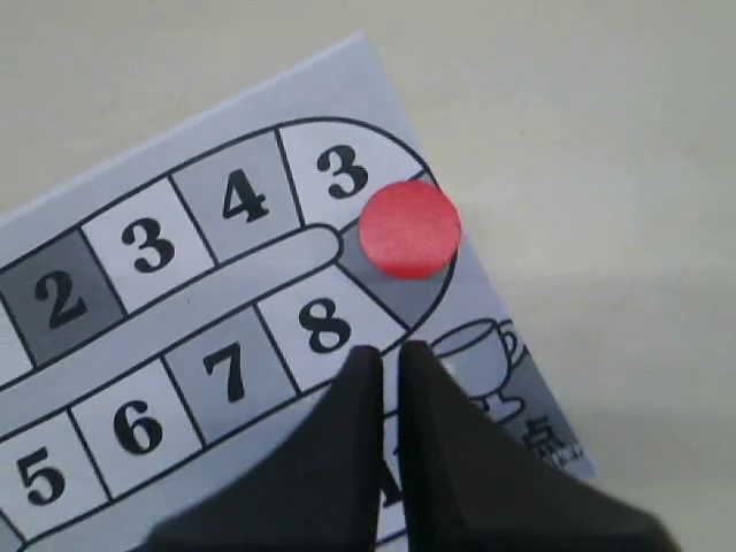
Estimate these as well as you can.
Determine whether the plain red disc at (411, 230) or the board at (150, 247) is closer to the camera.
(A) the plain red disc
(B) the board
A

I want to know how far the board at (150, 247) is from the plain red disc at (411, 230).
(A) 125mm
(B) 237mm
A

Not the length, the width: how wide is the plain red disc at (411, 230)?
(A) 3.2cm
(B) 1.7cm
A

